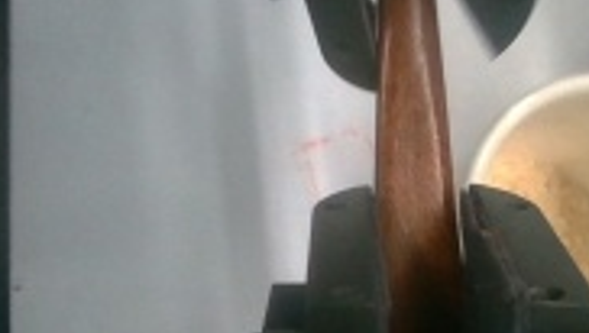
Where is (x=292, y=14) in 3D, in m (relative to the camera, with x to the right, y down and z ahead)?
(0.000, -0.046, 0.218)

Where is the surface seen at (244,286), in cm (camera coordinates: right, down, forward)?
(-1.4, 3.4, 20.0)

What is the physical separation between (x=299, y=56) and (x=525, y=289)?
0.153m

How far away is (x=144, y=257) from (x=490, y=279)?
0.139 metres

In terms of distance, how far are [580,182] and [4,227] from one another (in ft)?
0.536

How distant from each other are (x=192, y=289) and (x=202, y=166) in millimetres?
36

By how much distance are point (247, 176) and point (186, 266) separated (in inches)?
1.23

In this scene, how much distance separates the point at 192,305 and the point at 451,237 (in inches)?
4.81

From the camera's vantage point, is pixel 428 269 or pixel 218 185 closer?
pixel 428 269

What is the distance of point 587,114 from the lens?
15.6 centimetres

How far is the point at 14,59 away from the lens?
214 millimetres

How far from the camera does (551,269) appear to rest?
7.5cm

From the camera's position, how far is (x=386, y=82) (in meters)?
0.094

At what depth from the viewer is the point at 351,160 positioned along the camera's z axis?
0.209 metres

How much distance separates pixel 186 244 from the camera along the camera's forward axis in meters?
0.203

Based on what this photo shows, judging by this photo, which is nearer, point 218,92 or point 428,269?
point 428,269

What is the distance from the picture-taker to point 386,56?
95mm

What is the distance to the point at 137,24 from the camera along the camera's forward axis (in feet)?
0.714

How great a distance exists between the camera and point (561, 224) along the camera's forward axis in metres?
0.190

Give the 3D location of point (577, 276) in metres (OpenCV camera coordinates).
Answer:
(0.031, 0.012, 0.074)
